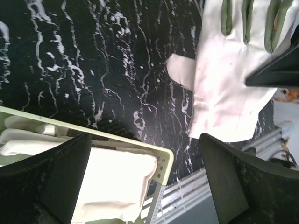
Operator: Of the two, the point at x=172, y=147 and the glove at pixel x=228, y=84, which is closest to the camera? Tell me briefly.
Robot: Should be the glove at pixel x=228, y=84.
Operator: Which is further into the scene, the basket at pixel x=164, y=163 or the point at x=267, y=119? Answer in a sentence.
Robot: It's the point at x=267, y=119.
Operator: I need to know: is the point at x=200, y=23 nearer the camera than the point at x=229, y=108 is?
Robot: No.
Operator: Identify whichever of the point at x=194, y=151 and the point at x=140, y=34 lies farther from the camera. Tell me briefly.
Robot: The point at x=194, y=151, by depth.
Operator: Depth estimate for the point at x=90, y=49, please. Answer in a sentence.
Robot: I'd say 12.6 in.
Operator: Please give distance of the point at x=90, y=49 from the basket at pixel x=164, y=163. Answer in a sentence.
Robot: I'd say 9.5 in.
